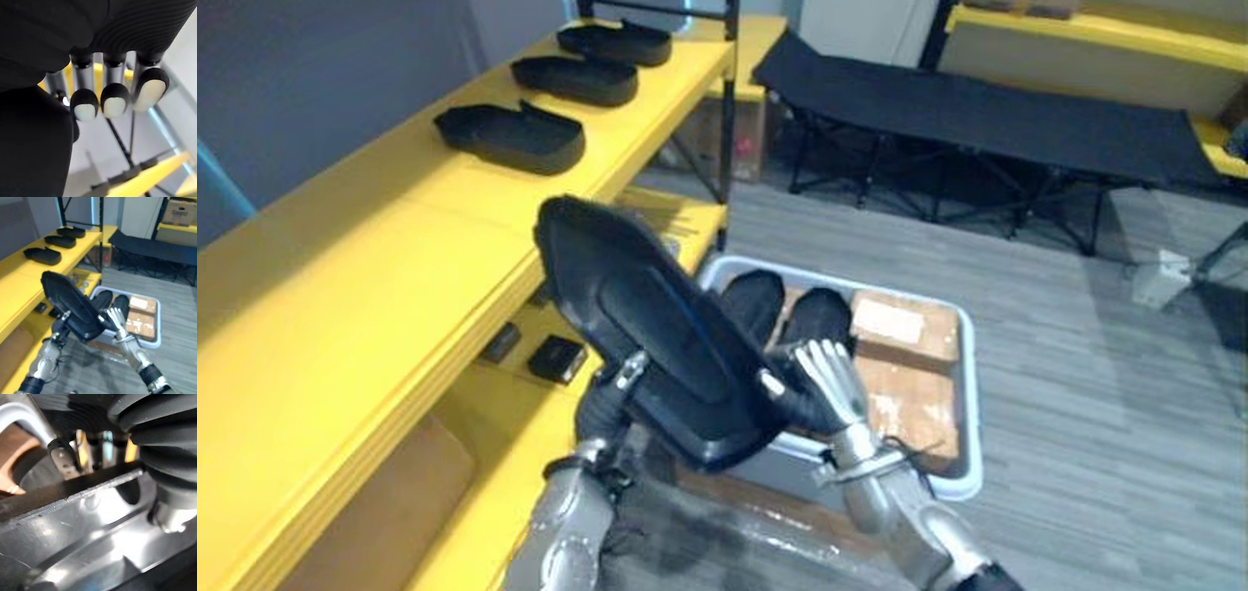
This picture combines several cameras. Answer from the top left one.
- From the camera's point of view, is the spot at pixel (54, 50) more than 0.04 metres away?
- yep
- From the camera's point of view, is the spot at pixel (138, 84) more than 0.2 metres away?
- nope
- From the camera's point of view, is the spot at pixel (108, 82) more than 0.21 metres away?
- nope
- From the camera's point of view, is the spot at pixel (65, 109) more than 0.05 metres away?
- yep
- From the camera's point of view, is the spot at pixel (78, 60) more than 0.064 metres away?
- yep
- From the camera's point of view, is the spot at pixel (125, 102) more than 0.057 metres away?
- yep
